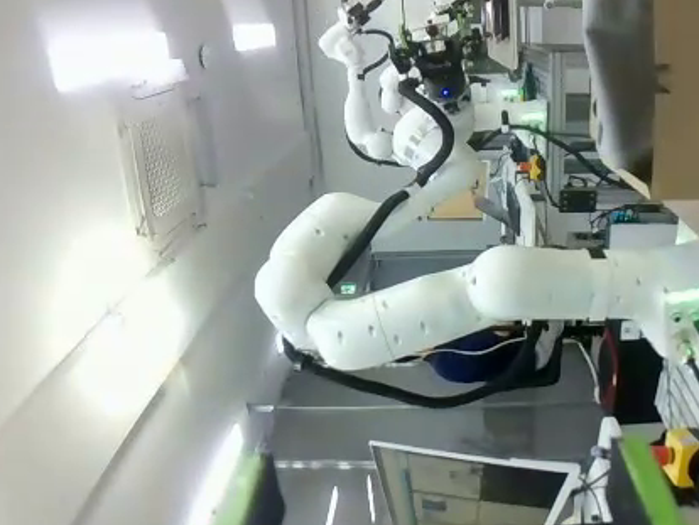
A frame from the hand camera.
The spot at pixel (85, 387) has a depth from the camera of 226cm.
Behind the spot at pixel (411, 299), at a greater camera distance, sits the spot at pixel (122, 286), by 172cm.
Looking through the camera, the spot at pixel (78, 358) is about 224cm away.
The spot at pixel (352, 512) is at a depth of 346cm.
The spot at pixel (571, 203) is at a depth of 224cm.
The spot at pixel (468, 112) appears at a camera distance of 106cm.
